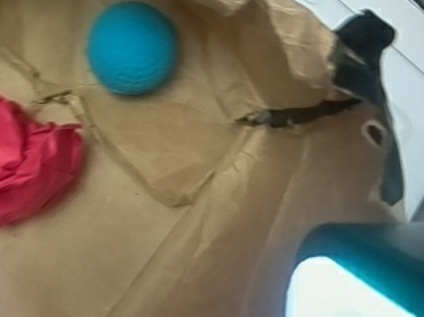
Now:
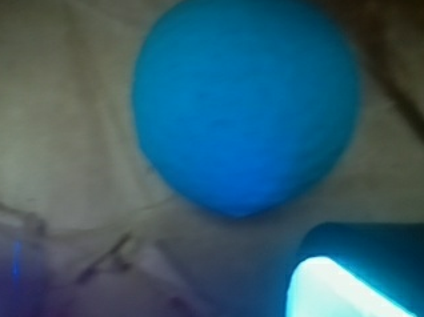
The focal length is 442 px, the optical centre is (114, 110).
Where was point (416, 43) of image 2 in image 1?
[218, 52]
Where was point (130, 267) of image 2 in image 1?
[66, 103]
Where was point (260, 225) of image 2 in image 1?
[126, 106]
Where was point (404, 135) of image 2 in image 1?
[206, 92]
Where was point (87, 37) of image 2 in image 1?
[82, 4]
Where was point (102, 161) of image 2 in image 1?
[70, 58]
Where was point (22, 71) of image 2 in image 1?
[48, 9]
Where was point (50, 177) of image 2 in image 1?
[46, 57]
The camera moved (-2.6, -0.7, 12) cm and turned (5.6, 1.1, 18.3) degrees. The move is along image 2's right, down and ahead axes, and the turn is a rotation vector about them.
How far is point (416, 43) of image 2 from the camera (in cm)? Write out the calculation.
Match in image 1: (218, 52)
Lens distortion: too large to triangulate
Depth by eye ≈ 8.9 cm
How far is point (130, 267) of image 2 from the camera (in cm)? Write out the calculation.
Match in image 1: (66, 103)
Lens distortion: small
Corrected for the turn = (66, 103) rotated by (-5.6, -1.1, -18.3) degrees = (64, 163)
Shift in y = 163 - 267 = -104 px
Pixels from centre = 163 - 110 = 53 px
Depth = (focal length * move down - pixels from centre * move ahead) / shift = (442 * (-0.7) - 53 * 12) / (-104) = (-309.4 - 636) / (-104) = -945.4 / (-104) = 9.1 cm
